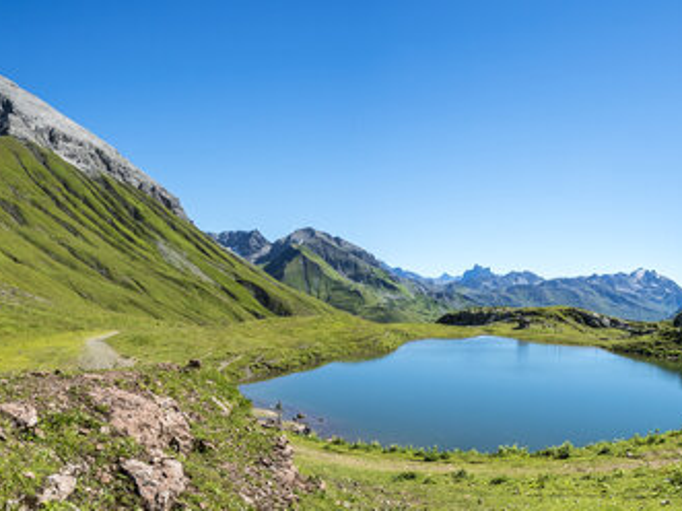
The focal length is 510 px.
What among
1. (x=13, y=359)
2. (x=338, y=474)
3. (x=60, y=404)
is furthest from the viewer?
(x=13, y=359)

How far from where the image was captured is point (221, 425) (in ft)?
85.4

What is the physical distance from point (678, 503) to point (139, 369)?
2773 centimetres

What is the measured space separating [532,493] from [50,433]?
26908 mm

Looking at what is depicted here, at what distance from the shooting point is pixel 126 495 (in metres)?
16.6

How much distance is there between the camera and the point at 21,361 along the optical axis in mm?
67513

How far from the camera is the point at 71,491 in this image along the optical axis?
15476 millimetres

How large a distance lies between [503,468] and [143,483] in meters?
31.9

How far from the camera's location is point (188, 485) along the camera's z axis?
18858 millimetres

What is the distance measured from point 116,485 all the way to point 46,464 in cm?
234

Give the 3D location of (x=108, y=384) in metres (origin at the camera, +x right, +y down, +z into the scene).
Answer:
(-10.97, 6.00, 23.10)

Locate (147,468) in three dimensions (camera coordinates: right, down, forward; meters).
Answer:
(-7.07, 7.70, 17.96)

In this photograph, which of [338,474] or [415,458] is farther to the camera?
[415,458]

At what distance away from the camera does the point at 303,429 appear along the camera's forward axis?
193 ft

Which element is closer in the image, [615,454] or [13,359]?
[615,454]

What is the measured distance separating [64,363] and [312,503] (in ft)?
201

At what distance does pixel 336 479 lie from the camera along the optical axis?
32.5 metres

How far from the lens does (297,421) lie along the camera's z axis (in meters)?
68.5

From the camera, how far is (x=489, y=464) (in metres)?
42.7

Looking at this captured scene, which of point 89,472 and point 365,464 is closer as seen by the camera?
point 89,472

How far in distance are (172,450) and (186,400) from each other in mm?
5202

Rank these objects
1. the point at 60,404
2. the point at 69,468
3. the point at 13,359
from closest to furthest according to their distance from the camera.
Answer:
the point at 69,468
the point at 60,404
the point at 13,359

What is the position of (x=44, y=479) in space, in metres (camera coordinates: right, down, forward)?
(-9.26, 6.92, 15.21)
